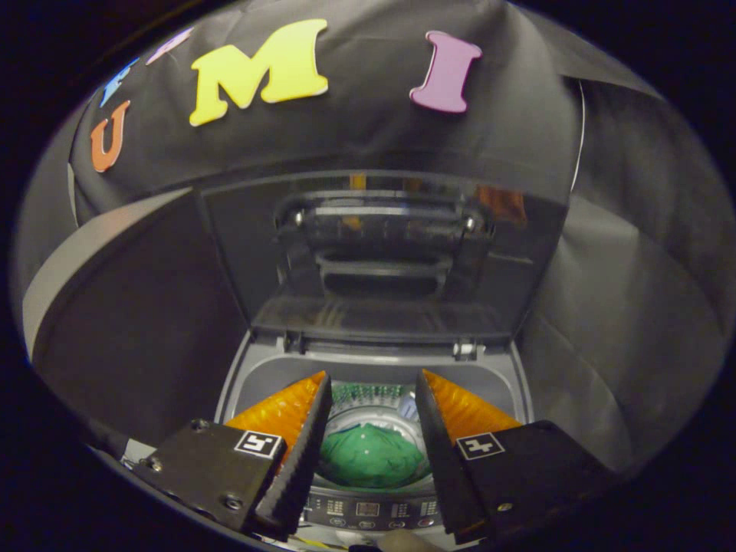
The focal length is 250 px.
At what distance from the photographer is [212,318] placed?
0.967 ft

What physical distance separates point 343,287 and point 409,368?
143mm

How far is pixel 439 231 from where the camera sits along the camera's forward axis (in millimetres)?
208

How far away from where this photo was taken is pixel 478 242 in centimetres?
20.9

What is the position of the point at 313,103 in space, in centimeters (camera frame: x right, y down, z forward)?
(-12.8, -43.7, 40.4)

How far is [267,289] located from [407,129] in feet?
1.610

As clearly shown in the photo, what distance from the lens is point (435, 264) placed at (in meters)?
0.229

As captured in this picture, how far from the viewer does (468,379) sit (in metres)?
0.275

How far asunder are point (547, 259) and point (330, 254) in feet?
0.742

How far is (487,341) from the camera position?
0.924ft

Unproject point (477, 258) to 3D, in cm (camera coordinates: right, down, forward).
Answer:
(10.4, -1.9, 21.9)

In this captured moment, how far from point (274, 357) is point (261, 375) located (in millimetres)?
35

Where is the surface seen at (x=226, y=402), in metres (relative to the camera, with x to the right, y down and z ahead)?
(-0.181, 0.180, 0.232)

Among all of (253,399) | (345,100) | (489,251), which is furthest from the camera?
(345,100)

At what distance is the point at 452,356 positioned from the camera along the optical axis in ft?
0.943

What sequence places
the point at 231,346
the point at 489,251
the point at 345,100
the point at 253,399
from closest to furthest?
the point at 489,251
the point at 253,399
the point at 231,346
the point at 345,100

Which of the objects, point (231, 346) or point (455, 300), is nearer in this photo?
point (455, 300)

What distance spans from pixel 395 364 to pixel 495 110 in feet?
2.121

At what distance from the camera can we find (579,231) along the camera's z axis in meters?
0.424

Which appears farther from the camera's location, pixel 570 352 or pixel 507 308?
pixel 570 352

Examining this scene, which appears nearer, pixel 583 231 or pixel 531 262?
pixel 531 262

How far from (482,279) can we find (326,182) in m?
0.183

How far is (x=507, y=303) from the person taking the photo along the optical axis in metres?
0.246
